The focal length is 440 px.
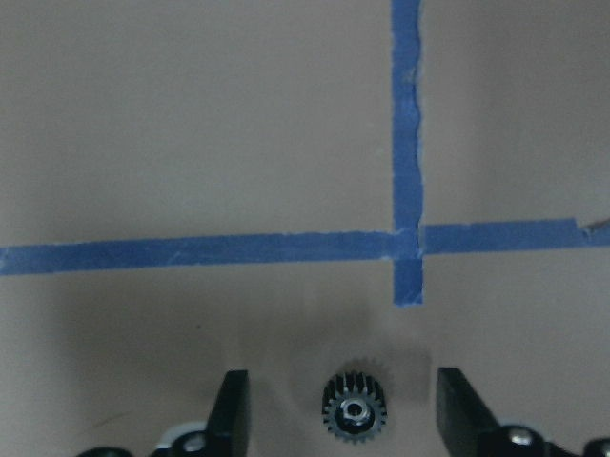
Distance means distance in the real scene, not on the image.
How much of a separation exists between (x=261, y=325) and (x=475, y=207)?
82 millimetres

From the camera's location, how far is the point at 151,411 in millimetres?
160

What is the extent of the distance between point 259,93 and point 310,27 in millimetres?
25

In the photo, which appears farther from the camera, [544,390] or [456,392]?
[544,390]

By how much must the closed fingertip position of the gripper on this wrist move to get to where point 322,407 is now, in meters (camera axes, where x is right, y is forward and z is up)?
(-0.007, -0.005, -0.005)

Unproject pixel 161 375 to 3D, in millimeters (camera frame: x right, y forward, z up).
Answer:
(-52, 158, -52)

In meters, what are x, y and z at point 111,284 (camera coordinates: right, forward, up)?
(-0.068, 0.152, -0.019)

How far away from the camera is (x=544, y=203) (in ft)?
0.47

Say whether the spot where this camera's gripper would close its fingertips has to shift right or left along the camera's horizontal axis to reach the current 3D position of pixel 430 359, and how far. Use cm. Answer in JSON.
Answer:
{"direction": "right", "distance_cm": 3.0}

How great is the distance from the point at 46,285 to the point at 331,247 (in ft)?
0.33

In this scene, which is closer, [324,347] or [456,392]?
[456,392]

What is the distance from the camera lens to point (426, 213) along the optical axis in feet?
0.48

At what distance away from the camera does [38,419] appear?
0.16m

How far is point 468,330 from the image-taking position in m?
0.15

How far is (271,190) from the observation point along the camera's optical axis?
0.14 metres

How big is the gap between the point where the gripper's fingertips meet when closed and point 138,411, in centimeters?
7.4

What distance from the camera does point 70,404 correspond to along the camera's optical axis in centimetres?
16.1

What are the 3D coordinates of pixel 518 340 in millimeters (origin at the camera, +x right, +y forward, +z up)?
(72, 152, -38)

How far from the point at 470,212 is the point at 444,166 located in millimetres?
18

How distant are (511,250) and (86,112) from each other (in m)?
0.15

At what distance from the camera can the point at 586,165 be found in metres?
0.14

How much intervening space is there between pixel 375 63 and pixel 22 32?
11.1cm

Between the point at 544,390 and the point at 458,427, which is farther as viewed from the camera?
the point at 544,390

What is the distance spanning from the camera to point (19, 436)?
164 mm
